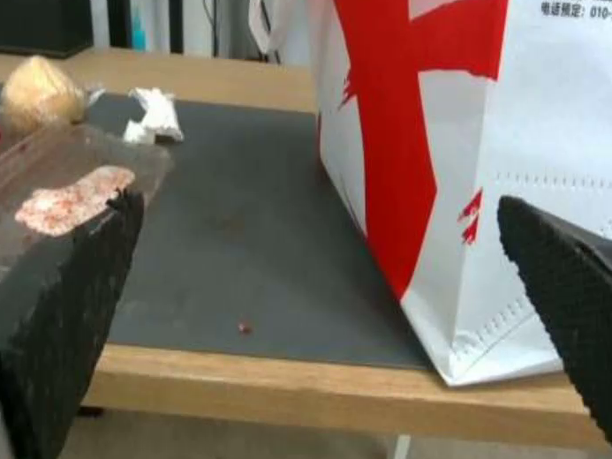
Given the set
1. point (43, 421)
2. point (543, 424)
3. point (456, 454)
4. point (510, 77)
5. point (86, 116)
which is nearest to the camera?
point (43, 421)

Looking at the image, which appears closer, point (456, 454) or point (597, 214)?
point (597, 214)

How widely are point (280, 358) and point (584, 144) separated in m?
0.185

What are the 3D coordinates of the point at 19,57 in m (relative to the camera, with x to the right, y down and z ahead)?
(-0.485, -0.218, 0.694)

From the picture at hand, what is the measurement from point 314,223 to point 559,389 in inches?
7.89

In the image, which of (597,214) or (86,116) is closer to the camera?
(597,214)

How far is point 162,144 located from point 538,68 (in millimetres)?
391

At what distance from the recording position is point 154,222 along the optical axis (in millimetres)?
355

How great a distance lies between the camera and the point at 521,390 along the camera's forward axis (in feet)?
0.827

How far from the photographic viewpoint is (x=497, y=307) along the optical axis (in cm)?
24.0

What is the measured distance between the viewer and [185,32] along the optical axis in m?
1.768

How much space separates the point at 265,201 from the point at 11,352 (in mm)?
330

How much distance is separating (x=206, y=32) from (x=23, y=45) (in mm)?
1334

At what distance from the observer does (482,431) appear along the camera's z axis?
0.250 m

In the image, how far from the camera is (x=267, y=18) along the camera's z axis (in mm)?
291

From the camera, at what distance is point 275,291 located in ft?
0.994

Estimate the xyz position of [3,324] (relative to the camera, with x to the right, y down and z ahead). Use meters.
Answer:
(-0.054, 0.013, 0.074)

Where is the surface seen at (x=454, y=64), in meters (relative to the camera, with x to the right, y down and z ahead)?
(0.073, -0.061, 0.212)

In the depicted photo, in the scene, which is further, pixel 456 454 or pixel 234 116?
pixel 456 454

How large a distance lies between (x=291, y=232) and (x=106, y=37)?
81.5 cm

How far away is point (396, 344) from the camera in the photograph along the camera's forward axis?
274 millimetres

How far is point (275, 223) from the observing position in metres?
0.373

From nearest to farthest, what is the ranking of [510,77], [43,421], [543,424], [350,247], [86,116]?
[43,421] → [510,77] → [543,424] → [350,247] → [86,116]
